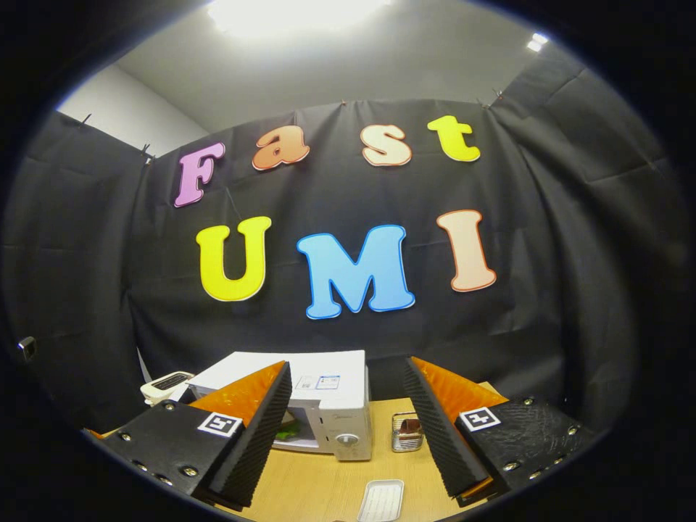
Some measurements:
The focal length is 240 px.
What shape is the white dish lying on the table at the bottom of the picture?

Rectangular with rounded corners

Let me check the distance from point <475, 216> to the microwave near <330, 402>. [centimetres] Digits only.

77

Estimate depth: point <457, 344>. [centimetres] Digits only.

66

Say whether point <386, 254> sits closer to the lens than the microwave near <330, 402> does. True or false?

false

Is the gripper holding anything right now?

No, its two jaws are open with nothing held between them.

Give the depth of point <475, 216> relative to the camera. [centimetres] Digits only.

72

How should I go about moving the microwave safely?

Support it from underneath with both hands and keep it level, making sure its door is closed first.

